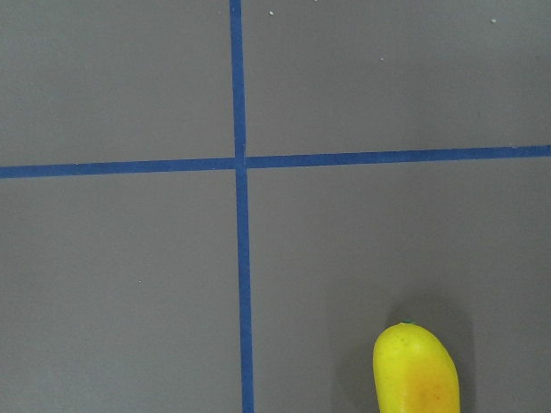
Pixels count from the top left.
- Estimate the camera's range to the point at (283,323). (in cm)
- 34.2 centimeters
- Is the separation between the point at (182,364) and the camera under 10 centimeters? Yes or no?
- no
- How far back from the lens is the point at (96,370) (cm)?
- 34.2 centimeters
